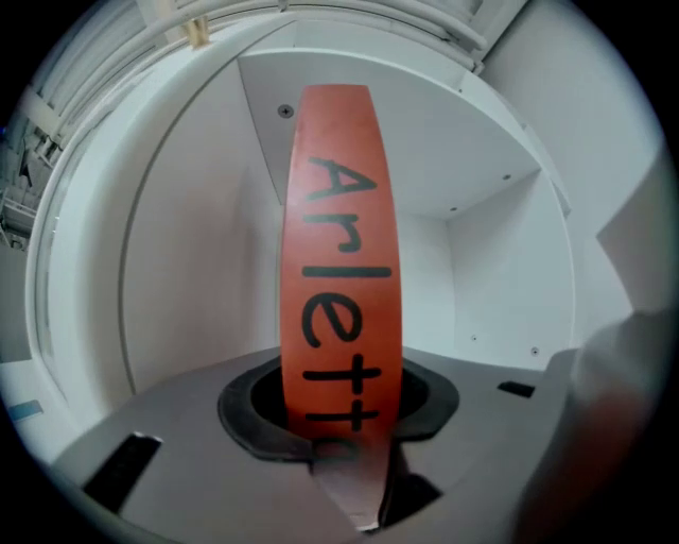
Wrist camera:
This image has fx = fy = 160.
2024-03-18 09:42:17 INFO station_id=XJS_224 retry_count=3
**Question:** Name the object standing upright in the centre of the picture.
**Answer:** A reddish-orange strip with black lettering

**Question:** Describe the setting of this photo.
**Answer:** It looks like the inside of a white, box-like compartment with a grey surface at the bottom.

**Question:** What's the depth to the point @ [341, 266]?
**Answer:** 62 millimetres

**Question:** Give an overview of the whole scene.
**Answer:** A wide-angle, fisheye view shows a reddish-orange strip marked "Arletta" in black, standing upright from a black-rimmed opening in a grey surface. White panels with a few screws surround it, and white pipes or rails run along the top left. The corners of the picture are black.

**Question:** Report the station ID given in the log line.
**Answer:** XJS_224

